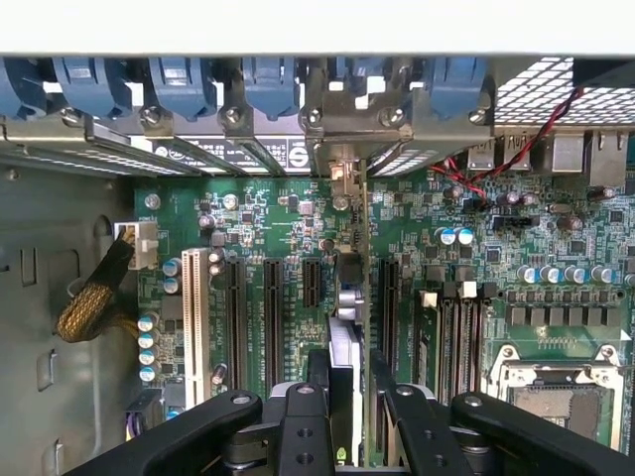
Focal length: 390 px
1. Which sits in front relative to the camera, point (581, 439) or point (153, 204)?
point (581, 439)
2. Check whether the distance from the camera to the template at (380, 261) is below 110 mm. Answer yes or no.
no template in this image
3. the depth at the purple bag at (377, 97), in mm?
not in this picture
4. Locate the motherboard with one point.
(476, 249)
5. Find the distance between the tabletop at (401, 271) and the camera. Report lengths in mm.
not found
